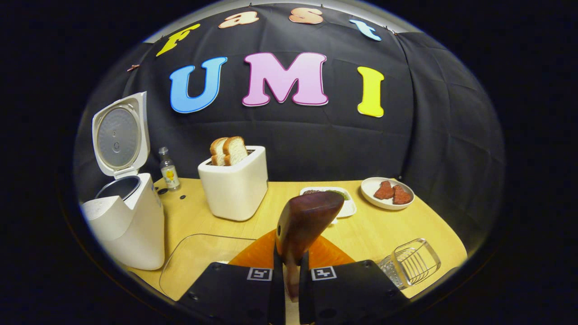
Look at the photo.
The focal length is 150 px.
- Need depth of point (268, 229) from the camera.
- In camera coordinates, point (268, 229) has a depth of 0.305 m.
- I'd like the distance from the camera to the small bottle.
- Relative to the camera, the small bottle sits at a depth of 0.393 m.
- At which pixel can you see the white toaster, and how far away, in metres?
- (235, 185), 0.286 m
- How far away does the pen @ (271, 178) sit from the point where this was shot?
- I can't see the pen here.
